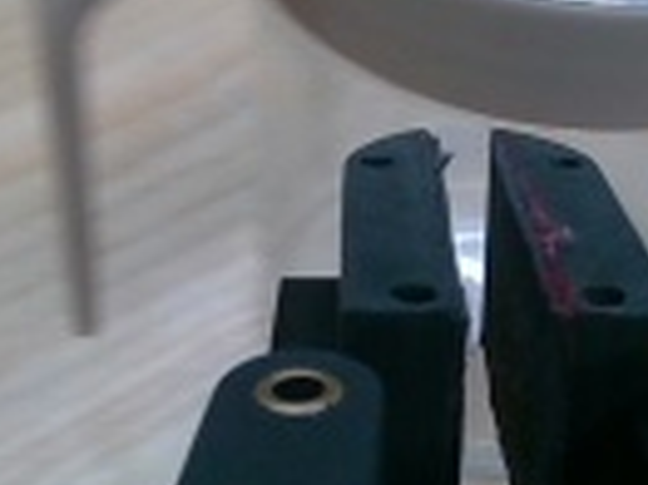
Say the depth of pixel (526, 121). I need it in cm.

10 centimeters

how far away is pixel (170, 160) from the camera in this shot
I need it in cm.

22 centimeters

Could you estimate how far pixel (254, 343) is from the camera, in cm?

19 centimeters

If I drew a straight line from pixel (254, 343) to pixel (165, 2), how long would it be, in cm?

10 centimeters

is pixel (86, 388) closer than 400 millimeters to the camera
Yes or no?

Yes

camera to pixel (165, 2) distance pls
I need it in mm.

255 millimeters

